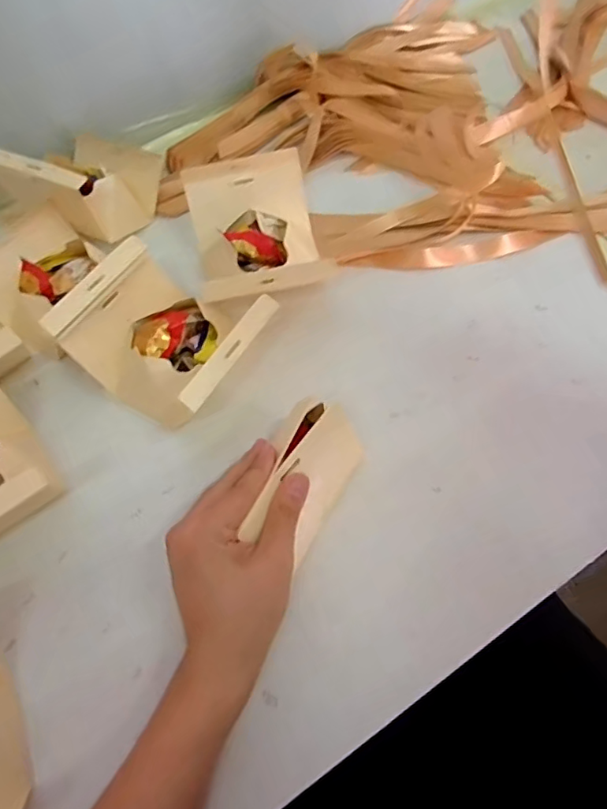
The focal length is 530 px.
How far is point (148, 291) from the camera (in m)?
0.454
